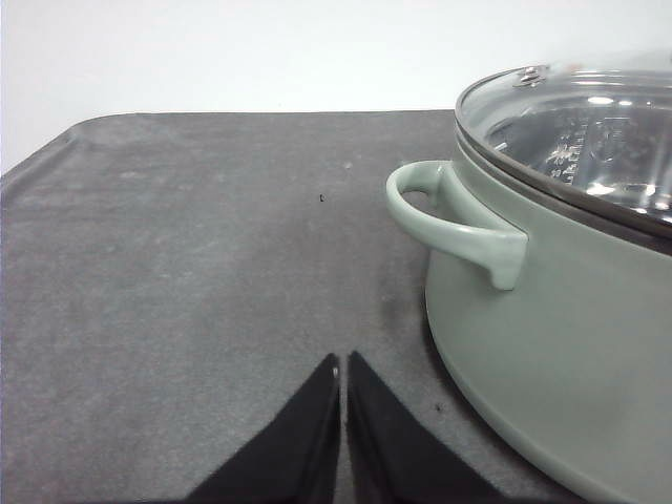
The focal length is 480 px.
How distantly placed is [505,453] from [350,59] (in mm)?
584

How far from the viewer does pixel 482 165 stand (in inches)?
7.57

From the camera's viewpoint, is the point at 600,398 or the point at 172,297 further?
the point at 172,297

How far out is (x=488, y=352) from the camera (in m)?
0.21

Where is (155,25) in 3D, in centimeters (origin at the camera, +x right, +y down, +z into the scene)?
(-26.3, -30.7, 65.3)

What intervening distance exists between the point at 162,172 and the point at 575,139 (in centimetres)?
42.0

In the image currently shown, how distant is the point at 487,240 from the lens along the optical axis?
0.17m

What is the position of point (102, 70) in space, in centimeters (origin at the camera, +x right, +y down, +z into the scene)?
(-35.2, -25.7, 68.3)

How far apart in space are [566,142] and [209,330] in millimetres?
261

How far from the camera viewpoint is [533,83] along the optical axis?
28.6cm

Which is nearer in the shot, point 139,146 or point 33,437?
point 33,437

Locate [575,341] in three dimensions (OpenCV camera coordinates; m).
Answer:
(0.079, 0.032, 0.167)

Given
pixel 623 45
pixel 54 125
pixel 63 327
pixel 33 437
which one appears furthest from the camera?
pixel 54 125

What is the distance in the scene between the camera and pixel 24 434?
9.81 inches

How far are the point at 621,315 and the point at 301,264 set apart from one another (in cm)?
26.0

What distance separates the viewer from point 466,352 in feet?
0.73

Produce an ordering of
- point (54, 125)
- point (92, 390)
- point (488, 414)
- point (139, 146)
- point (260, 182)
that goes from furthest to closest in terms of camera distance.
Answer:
point (54, 125), point (139, 146), point (260, 182), point (92, 390), point (488, 414)

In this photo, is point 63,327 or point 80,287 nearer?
point 63,327

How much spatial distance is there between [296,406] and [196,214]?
1.264 feet

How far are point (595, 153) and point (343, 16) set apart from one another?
452mm

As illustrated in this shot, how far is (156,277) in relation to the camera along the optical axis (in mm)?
365

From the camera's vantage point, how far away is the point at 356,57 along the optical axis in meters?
0.68

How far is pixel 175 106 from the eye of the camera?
0.71 metres
